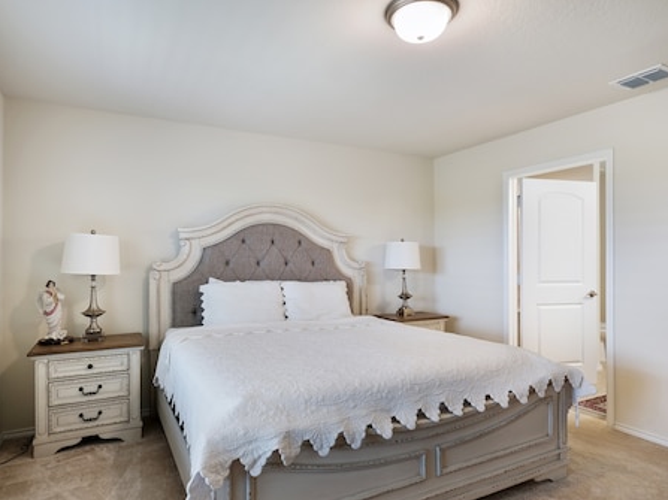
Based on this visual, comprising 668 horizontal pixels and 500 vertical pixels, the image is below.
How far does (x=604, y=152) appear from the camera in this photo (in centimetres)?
319

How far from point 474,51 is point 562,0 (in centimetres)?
51

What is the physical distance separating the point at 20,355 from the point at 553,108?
4.27 meters

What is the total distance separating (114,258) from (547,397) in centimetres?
283

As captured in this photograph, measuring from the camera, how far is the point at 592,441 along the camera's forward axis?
282cm

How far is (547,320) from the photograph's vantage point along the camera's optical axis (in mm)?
3917

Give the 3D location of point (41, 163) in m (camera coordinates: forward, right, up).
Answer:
(3.08, -2.12, 0.62)

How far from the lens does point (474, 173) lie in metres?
4.30

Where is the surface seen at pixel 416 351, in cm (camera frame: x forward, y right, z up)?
(225, 44, -55)

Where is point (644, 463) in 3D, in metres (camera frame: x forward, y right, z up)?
(2.48, 1.87, -1.29)

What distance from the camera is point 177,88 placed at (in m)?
2.87

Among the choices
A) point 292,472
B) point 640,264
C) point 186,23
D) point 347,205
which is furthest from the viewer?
point 347,205

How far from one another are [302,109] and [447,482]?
264 centimetres

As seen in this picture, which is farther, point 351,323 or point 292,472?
point 351,323

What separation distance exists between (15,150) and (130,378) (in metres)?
1.81

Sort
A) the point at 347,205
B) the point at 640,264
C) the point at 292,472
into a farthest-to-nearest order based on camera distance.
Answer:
1. the point at 347,205
2. the point at 640,264
3. the point at 292,472

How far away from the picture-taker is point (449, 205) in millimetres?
4604

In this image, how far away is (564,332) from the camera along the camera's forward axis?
3954 millimetres

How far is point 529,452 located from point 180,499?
1.83 meters

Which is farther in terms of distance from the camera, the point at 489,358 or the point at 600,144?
the point at 600,144

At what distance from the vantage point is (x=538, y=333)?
3.89m

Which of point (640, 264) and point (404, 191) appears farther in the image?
point (404, 191)

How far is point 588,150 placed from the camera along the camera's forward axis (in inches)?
130
